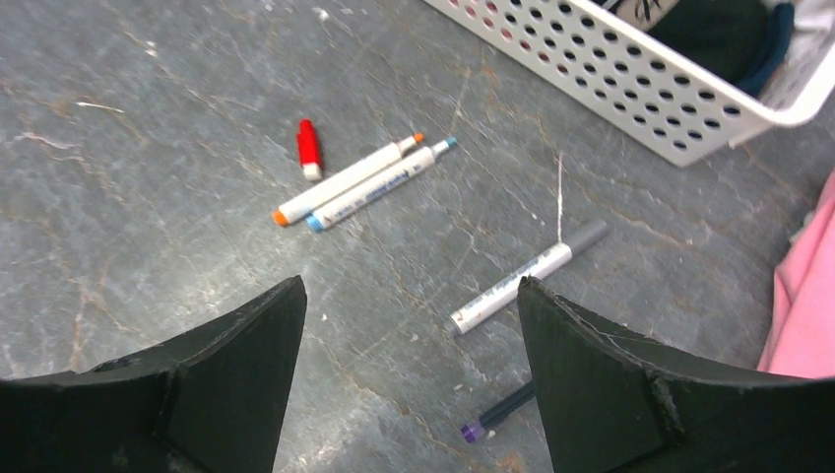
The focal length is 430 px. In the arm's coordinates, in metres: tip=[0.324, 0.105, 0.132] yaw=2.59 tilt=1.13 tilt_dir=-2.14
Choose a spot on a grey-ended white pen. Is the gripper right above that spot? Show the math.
Grey-ended white pen: at (557, 255)
Where the gripper would land: (407, 311)
Error right in the picture ~ 0.093 m
Error up in the picture ~ 0.032 m
Picture right, in the arm's axes = (cos(yaw), sin(yaw)) = (cos(2.59), sin(2.59)) = (-0.852, 0.524)
Picture up, in the arm's axes = (-sin(yaw), cos(yaw)) = (-0.524, -0.852)
Move = error right * picture right + error up * picture up = 0.093 * (-0.852, 0.524) + 0.032 * (-0.524, -0.852) = (-0.096, 0.021) m
New position = tip + move = (0.324, 0.105) + (-0.096, 0.021) = (0.228, 0.126) m
Distance to move = sqrt((-0.096)**2 + 0.021**2) = 0.098 m
Lined up (within 0.02 m)? 0.098 >= 0.02, so no
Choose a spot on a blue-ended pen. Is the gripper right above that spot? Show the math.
Blue-ended pen: at (407, 168)
Where the gripper would land: (407, 311)
Error right in the picture ~ -0.001 m
Error up in the picture ~ 0.091 m
Picture right, in the arm's axes = (cos(yaw), sin(yaw)) = (cos(2.59), sin(2.59)) = (-0.852, 0.524)
Picture up, in the arm's axes = (-sin(yaw), cos(yaw)) = (-0.524, -0.852)
Move = error right * picture right + error up * picture up = -0.001 * (-0.852, 0.524) + 0.091 * (-0.524, -0.852) = (-0.047, -0.078) m
New position = tip + move = (0.324, 0.105) + (-0.047, -0.078) = (0.277, 0.027) m
Distance to move = sqrt((-0.047)**2 + (-0.078)**2) = 0.091 m
Lined up (within 0.02 m)? 0.091 >= 0.02, so no
